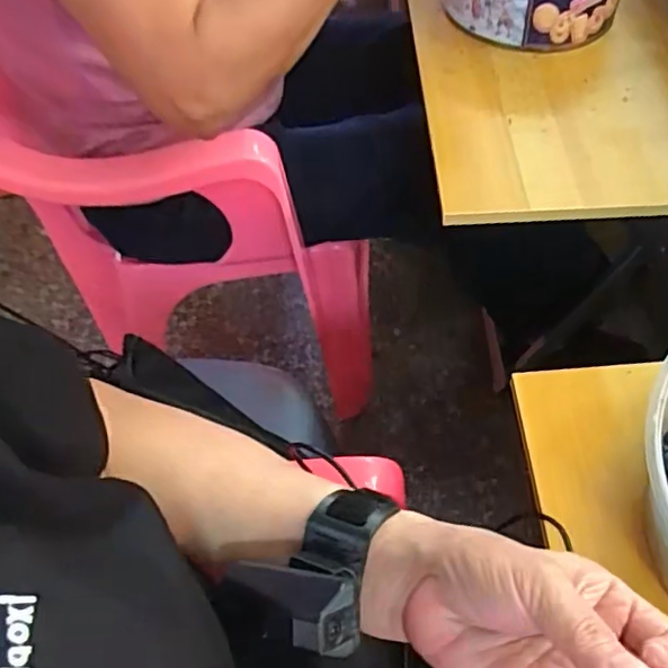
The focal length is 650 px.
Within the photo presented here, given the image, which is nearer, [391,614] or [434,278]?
[391,614]

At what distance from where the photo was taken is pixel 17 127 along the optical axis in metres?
0.86

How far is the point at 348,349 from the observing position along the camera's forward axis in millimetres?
986

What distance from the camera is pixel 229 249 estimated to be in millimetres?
850

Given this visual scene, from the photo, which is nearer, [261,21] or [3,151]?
[261,21]

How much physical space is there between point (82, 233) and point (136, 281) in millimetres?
82

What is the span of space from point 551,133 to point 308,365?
68.3cm

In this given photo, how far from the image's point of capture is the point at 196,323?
129.1 centimetres

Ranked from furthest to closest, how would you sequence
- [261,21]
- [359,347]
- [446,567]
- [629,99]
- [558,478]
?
1. [359,347]
2. [629,99]
3. [261,21]
4. [558,478]
5. [446,567]

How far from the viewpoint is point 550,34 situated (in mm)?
689

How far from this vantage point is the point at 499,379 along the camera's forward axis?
41.71 inches

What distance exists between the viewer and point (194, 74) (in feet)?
1.93

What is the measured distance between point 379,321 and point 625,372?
0.84 metres

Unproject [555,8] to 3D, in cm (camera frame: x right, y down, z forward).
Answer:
(22.6, -31.8, 66.6)

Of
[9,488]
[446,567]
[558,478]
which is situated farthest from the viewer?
[558,478]

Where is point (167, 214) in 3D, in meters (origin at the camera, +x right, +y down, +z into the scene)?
(-0.179, -0.127, 0.809)

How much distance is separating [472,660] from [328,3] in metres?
0.55

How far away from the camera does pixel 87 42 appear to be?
694 mm

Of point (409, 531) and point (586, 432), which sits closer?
point (409, 531)

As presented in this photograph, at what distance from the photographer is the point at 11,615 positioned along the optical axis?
0.20 metres

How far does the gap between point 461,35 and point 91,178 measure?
1.347 ft

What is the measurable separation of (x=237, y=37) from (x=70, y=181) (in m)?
0.23

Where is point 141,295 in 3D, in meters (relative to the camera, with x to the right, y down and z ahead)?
(-0.250, -0.042, 0.955)
